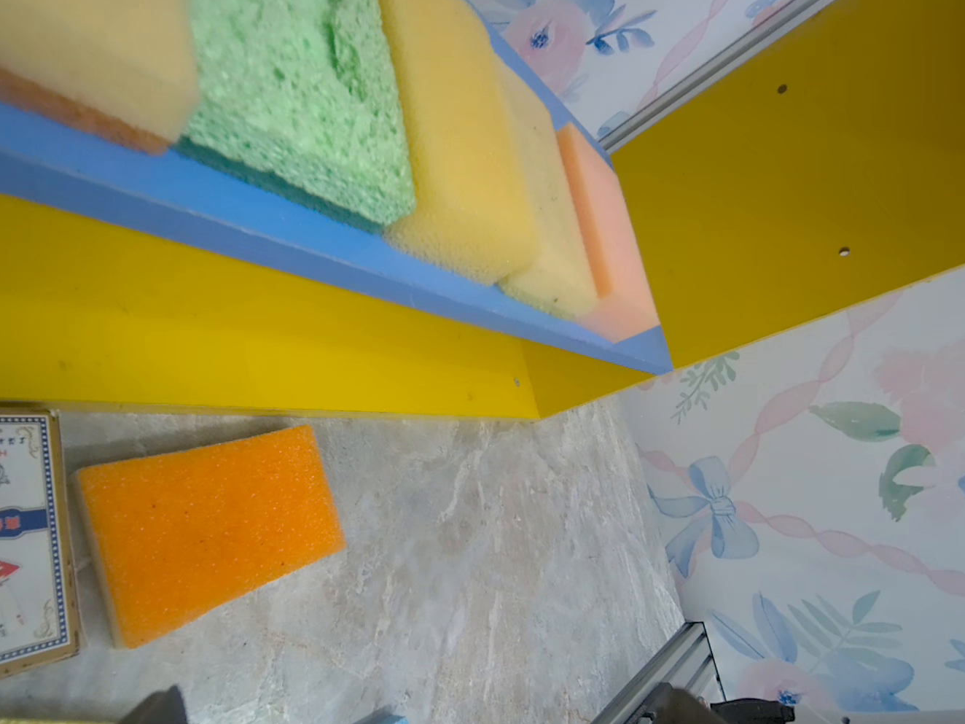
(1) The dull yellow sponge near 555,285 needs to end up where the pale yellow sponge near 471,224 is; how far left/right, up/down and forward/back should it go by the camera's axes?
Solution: left: 4 centimetres, up: 0 centimetres, back: 6 centimetres
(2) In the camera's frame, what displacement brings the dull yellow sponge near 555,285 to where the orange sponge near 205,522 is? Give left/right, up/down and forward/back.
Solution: left: 16 centimetres, down: 10 centimetres, back: 0 centimetres
